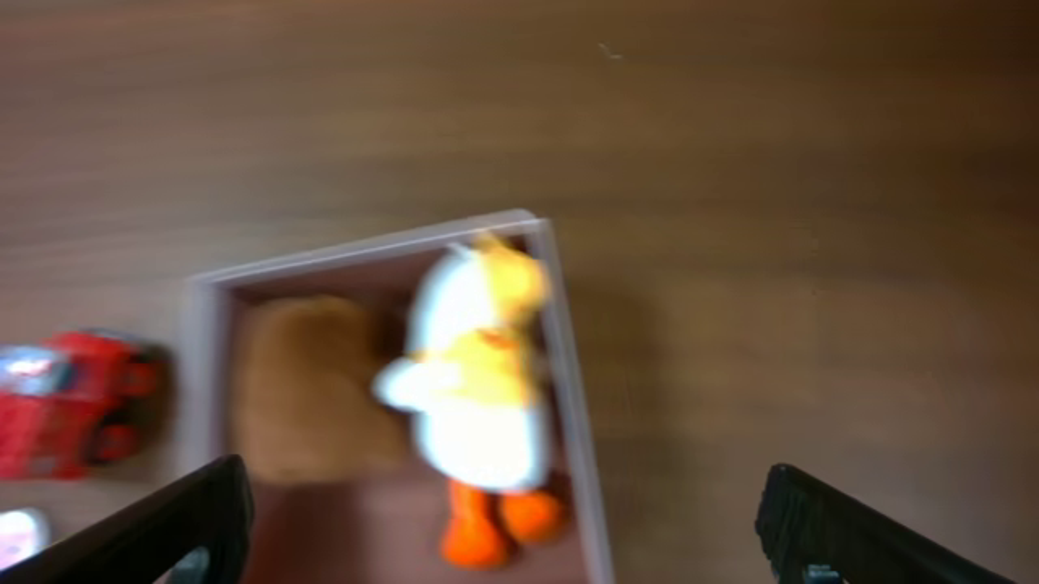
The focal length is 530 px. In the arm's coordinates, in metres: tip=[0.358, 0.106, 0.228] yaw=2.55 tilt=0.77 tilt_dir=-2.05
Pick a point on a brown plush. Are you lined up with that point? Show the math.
Brown plush: pixel (319, 435)
Spot straight below the gripper: (557, 477)
Gap right in the image ≈ -0.121 m
Gap up in the image ≈ 0.019 m
Image right, in the arm's axes = (cos(yaw), sin(yaw)) = (cos(2.55), sin(2.55)) = (-0.830, 0.558)
Image up, in the arm's axes = (-sin(yaw), cos(yaw)) = (-0.558, -0.830)
Move = gap right × image right + gap up × image up = -0.121 × (-0.830, 0.558) + 0.019 × (-0.558, -0.830) = (0.090, -0.083) m
Goal = tip + move = (0.358, 0.106) + (0.090, -0.083) = (0.448, 0.023) m
Distance to move = √(0.090² + (-0.083)²) = 0.122 m
Lined up (within 0.02 m)? 0.122 ≥ 0.02, so no
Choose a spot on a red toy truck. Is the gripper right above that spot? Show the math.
Red toy truck: pixel (77, 382)
Spot straight below the gripper: (557, 477)
Gap right in the image ≈ -0.296 m
Gap up in the image ≈ 0.052 m
Image right, in the arm's axes = (cos(yaw), sin(yaw)) = (cos(2.55), sin(2.55)) = (-0.830, 0.558)
Image up, in the arm's axes = (-sin(yaw), cos(yaw)) = (-0.558, -0.830)
Move = gap right × image right + gap up × image up = -0.296 × (-0.830, 0.558) + 0.052 × (-0.558, -0.830) = (0.217, -0.208) m
Goal = tip + move = (0.358, 0.106) + (0.217, -0.208) = (0.575, -0.102) m
Distance to move = √(0.217² + (-0.208)²) = 0.301 m
Lined up (within 0.02 m)? 0.301 ≥ 0.02, so no
